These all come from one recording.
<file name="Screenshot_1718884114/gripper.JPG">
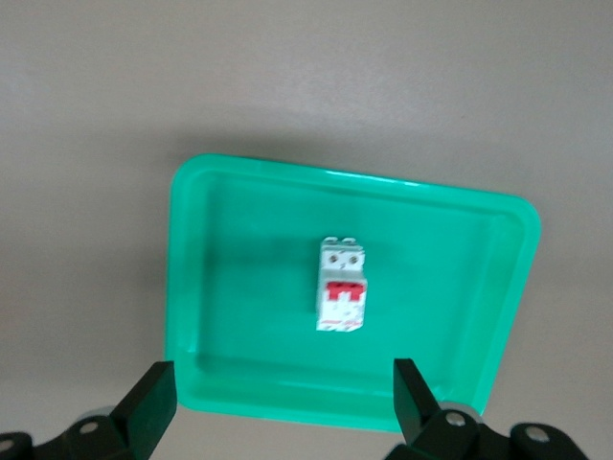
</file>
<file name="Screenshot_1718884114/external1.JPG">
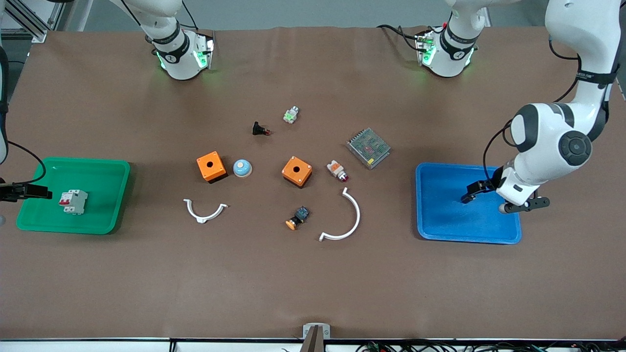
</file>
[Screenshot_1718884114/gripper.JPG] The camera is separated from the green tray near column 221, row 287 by 37.6 centimetres.
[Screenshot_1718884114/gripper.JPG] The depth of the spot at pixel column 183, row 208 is 32.6 centimetres.
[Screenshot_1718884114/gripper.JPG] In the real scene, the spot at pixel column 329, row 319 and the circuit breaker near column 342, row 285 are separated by 3.5 centimetres, point to point.
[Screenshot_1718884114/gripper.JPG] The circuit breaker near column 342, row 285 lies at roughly 30.2 centimetres from the camera.
